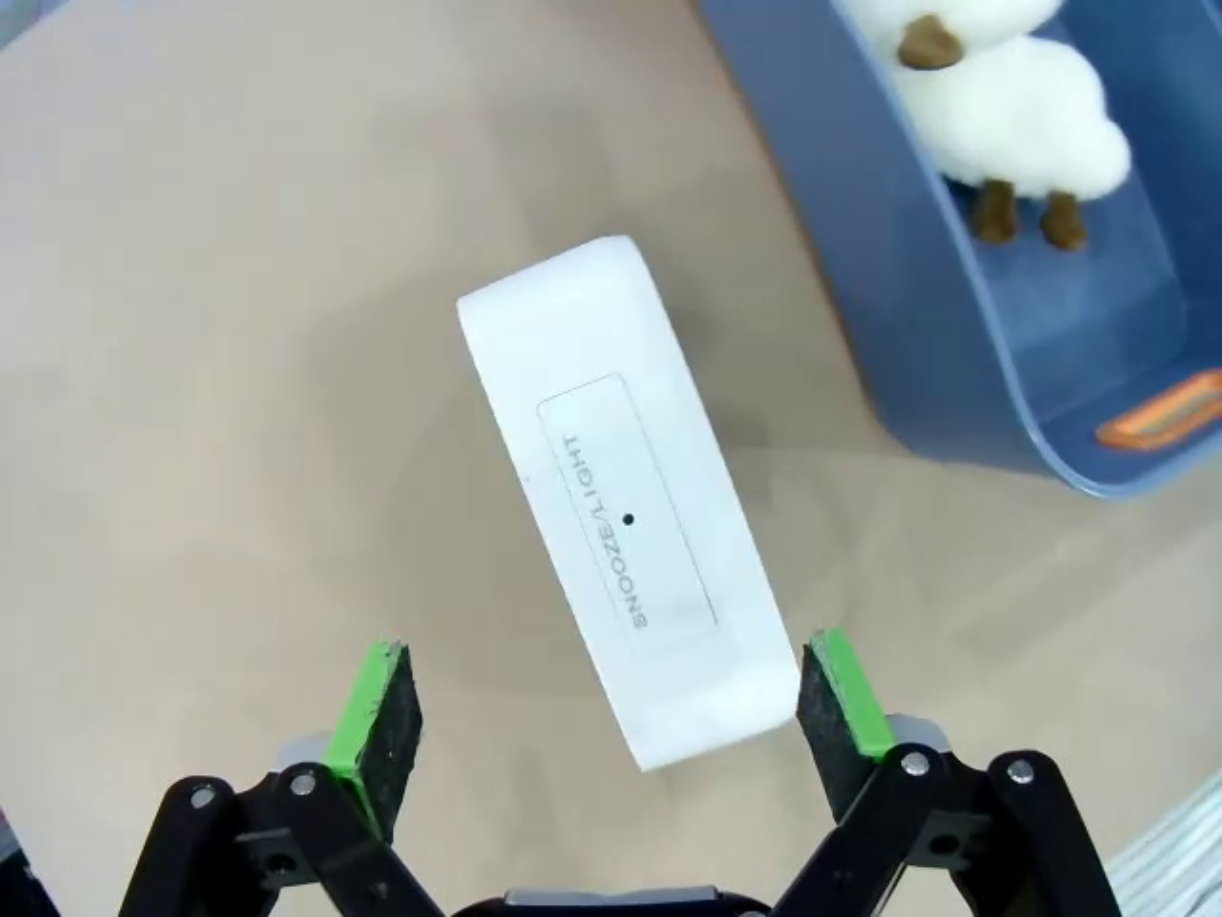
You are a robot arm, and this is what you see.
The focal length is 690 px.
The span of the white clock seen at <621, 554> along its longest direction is 12.9 centimeters.
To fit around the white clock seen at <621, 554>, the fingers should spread 4.6 centimeters.
